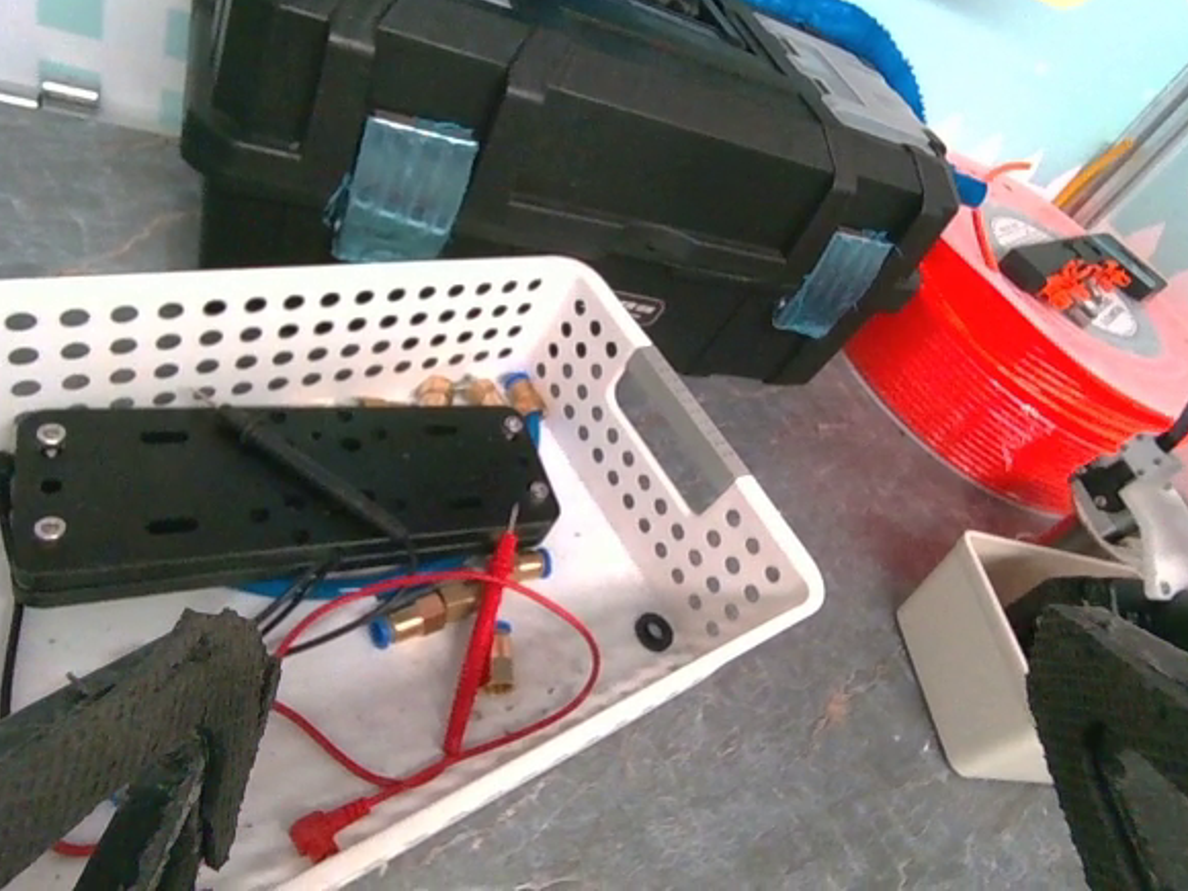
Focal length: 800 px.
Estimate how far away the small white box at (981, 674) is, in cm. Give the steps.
Actual size ≈ 12.5 cm
Endpoints: (947, 758), (1035, 546)
Apparent size = √((1035 − 947)² + (758 − 546)²) = 230 px
Depth = focal length × actual size ÷ apparent size = 800 × 12.5 ÷ 230 = 43.5 cm
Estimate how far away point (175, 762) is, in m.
0.082
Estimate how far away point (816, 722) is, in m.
0.386
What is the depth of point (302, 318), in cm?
33.9
